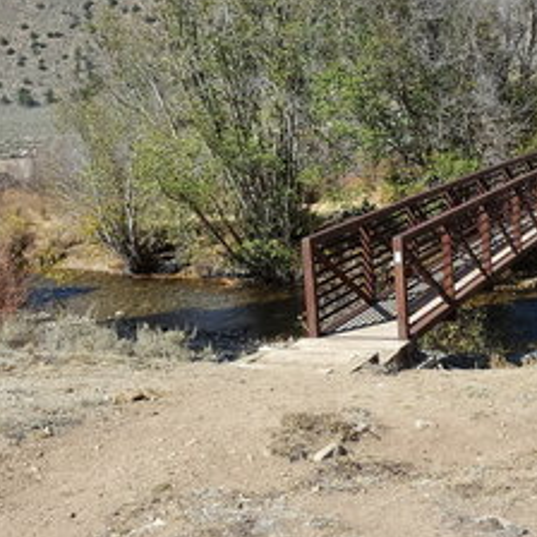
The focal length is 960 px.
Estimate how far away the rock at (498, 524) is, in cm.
571.9
